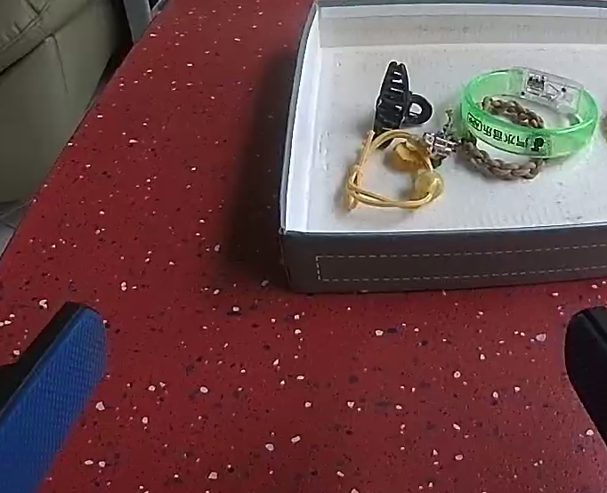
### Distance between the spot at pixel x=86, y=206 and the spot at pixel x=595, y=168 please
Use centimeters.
26.7 cm.

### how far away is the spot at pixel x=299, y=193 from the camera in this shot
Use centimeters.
24.2 cm.

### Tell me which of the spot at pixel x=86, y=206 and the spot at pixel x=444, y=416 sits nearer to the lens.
The spot at pixel x=444, y=416.

